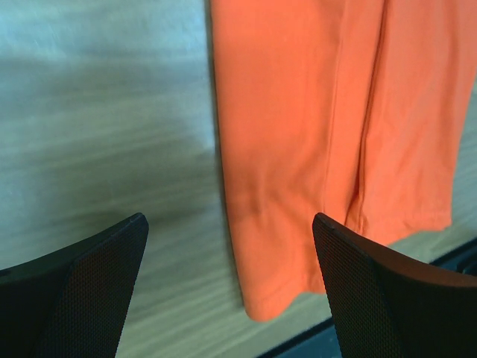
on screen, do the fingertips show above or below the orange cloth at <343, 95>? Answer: Below
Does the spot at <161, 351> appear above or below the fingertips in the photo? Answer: Below
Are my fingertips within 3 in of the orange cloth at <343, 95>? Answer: No
